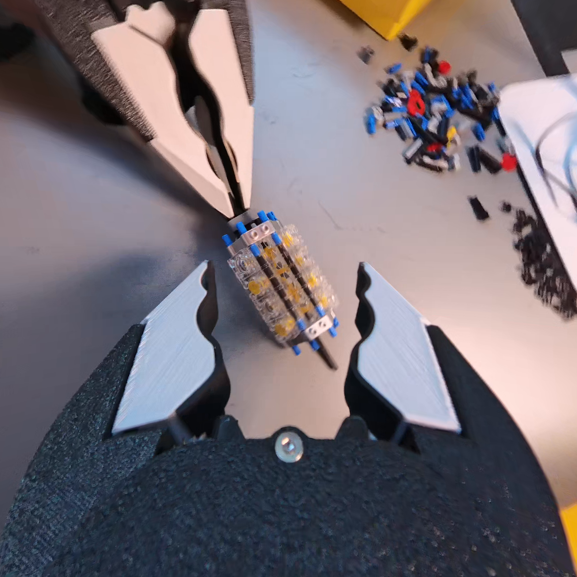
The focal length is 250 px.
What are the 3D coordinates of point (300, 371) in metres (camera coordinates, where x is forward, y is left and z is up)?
(0.181, -0.009, -0.062)

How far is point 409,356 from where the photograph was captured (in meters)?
0.077

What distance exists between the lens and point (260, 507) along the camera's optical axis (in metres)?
0.043

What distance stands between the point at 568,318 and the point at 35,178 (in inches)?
17.36

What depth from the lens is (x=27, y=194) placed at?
0.586ft

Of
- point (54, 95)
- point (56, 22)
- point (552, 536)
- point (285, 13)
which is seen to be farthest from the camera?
point (285, 13)

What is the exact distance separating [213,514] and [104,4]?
7.09 inches

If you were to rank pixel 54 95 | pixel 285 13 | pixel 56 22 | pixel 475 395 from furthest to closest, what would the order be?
pixel 285 13, pixel 54 95, pixel 56 22, pixel 475 395

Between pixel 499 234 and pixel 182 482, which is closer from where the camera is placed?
pixel 182 482

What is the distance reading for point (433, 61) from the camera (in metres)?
0.235

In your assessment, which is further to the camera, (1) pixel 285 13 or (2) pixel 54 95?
(1) pixel 285 13

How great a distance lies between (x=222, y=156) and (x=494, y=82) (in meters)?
0.291

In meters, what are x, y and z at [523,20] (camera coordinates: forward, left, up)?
(0.266, -0.254, 0.288)

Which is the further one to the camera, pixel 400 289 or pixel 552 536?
pixel 400 289

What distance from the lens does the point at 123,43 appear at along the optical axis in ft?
0.360

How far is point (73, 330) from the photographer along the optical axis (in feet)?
0.553

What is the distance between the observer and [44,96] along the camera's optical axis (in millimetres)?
191

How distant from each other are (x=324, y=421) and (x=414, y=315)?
12.1 centimetres

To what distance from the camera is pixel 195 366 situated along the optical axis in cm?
7.4

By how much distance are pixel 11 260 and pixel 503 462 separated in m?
0.271

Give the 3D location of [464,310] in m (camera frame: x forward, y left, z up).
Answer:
(0.204, -0.146, -0.019)

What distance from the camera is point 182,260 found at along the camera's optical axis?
0.185 metres

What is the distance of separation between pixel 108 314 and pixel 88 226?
0.067 m
